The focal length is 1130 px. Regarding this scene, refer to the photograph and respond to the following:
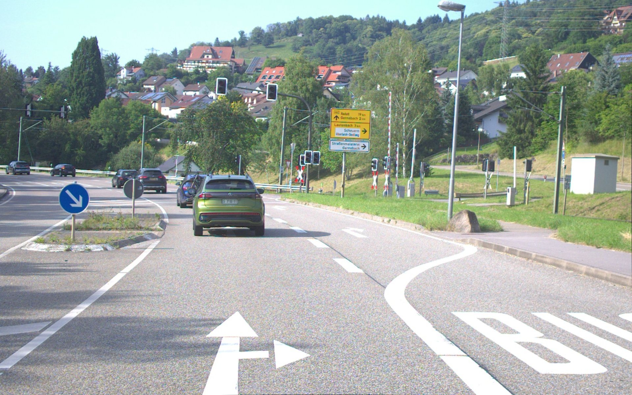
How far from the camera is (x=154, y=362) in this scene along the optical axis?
9.41 meters

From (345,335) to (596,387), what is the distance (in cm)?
318

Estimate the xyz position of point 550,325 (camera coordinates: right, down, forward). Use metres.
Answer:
(2.57, 1.42, 12.27)

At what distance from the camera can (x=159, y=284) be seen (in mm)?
16042

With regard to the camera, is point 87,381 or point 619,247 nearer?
point 87,381

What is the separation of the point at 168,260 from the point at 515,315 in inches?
349

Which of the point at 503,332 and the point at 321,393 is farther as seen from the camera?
the point at 503,332

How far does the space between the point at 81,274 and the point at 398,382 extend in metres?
9.84

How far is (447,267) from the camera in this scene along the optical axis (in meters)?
19.6

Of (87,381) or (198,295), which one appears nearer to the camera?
(87,381)

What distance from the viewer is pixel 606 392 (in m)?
8.41

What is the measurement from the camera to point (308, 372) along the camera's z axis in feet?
29.7

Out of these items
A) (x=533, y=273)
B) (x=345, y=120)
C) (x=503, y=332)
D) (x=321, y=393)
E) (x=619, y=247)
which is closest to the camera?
(x=321, y=393)

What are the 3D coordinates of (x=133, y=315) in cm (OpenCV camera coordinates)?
(-200, 135, 1253)

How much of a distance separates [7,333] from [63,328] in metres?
0.57

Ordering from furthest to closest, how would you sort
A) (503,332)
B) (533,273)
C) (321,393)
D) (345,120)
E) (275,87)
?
(275,87)
(345,120)
(533,273)
(503,332)
(321,393)

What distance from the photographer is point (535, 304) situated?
1423 cm

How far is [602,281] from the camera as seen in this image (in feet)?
56.7

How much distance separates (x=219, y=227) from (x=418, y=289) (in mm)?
10975

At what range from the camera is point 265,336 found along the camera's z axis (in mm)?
11037

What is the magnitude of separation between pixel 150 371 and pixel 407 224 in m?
26.1

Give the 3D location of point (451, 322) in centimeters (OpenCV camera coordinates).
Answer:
(149, 139, 1225)

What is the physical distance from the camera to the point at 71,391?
27.1ft
